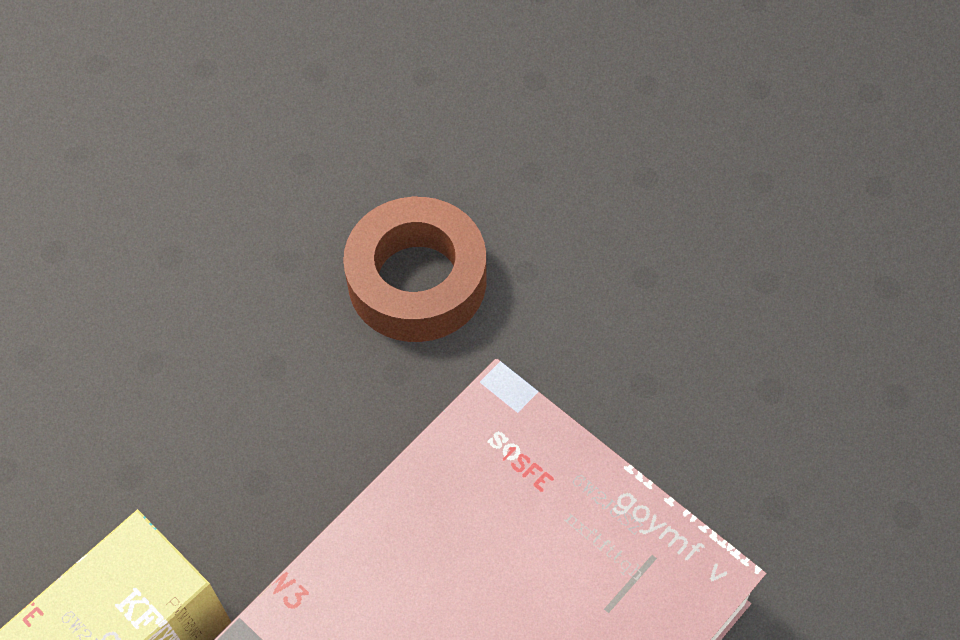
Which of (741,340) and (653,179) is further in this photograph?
(653,179)

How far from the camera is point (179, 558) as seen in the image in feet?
1.582

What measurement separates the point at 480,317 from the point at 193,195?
0.438 ft

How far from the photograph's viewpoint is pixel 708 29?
0.643 m

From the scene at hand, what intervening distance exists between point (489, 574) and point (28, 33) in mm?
336

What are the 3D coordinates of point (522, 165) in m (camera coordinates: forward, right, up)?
(0.610, 0.018, 0.065)

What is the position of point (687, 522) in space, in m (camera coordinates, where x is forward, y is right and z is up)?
(0.497, 0.071, -0.069)

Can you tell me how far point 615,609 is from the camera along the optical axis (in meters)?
0.483

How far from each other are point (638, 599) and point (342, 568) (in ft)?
0.329

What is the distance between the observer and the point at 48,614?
47.4cm

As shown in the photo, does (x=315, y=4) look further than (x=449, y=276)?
Yes

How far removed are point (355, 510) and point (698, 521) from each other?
11.8 cm

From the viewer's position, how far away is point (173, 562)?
482 mm

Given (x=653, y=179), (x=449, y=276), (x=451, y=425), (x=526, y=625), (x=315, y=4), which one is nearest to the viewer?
(x=526, y=625)

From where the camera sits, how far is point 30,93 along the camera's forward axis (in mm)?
632

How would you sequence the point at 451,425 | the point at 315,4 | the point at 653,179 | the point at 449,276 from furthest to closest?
1. the point at 315,4
2. the point at 653,179
3. the point at 449,276
4. the point at 451,425

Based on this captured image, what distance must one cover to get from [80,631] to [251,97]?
255 millimetres

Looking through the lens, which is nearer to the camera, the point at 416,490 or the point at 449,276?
the point at 416,490

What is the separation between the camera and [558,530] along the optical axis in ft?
1.630

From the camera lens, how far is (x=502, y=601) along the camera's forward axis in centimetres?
48.5

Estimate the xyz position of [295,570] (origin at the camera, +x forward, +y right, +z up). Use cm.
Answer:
(49.1, -6.3, -8.5)

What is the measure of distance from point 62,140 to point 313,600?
0.249 m

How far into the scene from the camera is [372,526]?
498 mm
